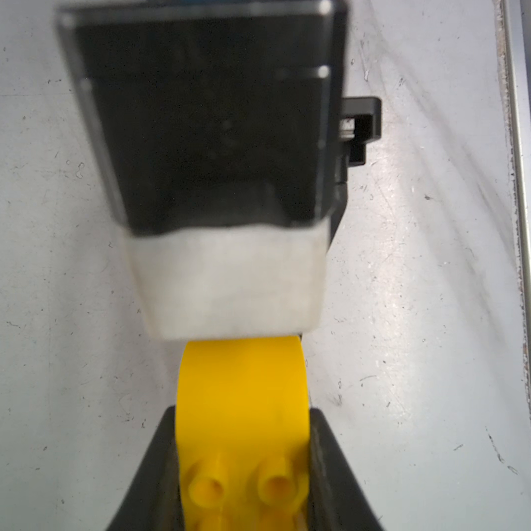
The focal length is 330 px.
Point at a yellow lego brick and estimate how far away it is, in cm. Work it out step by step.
Pixel: (243, 433)
Edges: (176, 438), (309, 432)
Size in pixels = √((309 - 176)² + (438 - 432)²) = 133 px
True size ≈ 3.2 cm
Depth = focal length × true size / size in pixels = 330 × 3.2 / 133 = 7.9 cm
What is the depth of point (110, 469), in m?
0.18
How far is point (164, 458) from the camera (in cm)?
7.4
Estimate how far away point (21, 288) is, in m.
0.18
